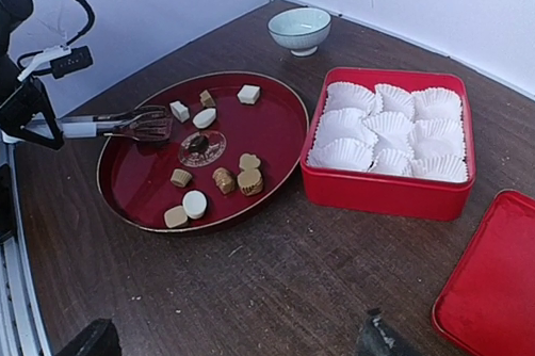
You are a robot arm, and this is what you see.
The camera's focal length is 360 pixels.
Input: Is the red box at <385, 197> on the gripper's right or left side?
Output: right
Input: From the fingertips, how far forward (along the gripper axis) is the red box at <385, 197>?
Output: approx. 226 millimeters
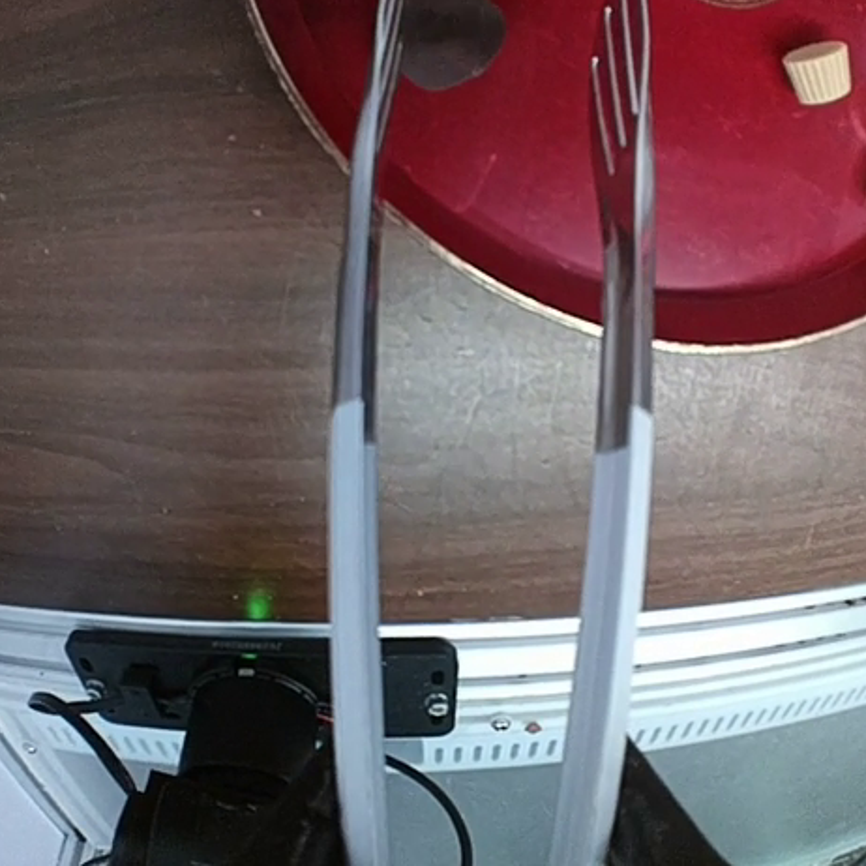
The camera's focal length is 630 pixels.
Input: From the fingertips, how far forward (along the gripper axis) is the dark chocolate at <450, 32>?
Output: approx. 119 millimeters
